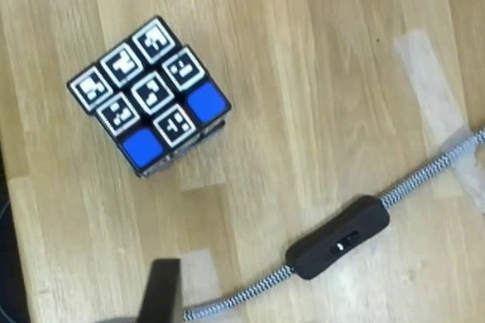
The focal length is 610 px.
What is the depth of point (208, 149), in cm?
33.8
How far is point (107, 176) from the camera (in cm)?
33.7
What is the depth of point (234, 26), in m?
0.34
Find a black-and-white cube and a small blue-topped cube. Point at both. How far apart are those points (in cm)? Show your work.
Black-and-white cube: pixel (116, 112), depth: about 28.0 cm
Small blue-topped cube: pixel (149, 92), depth: about 28.1 cm
Gap across the image: about 1.8 cm
Depth gap = 28.1 - 28.0 = 0.1 cm
Distance = sqrt(gap across the image^2 + depth gap^2) = sqrt(1.8^2 + 0.1^2) = 1.8 cm
